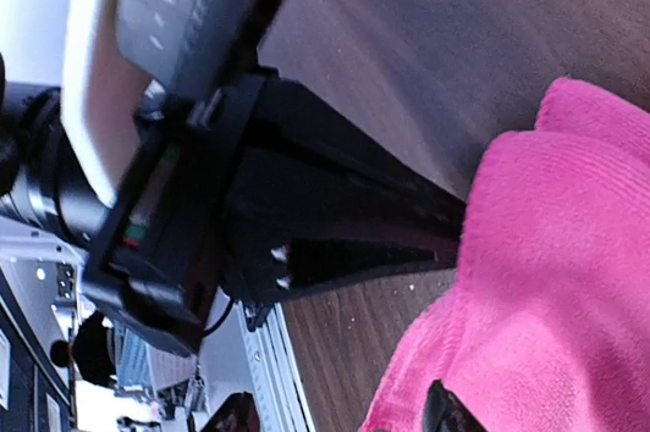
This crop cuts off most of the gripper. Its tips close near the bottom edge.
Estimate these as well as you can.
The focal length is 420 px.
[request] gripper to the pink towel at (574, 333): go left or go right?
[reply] right
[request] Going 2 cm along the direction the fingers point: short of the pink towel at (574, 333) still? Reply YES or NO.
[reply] NO
